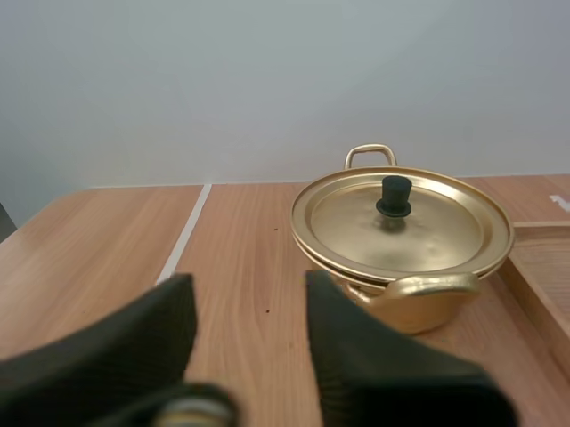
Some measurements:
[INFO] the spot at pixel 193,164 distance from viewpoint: 49.6 centimeters
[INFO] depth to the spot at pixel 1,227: 57.0 centimeters
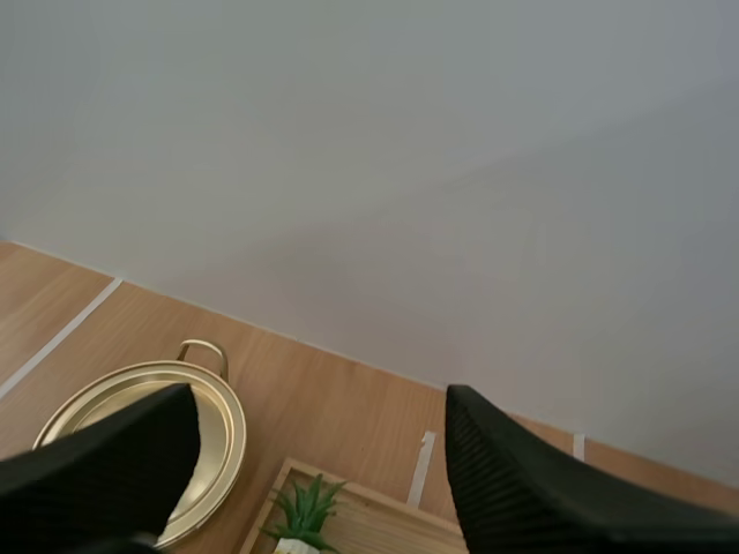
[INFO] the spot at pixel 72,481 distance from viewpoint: 7.0 centimeters
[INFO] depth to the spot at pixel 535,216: 35.0 centimeters
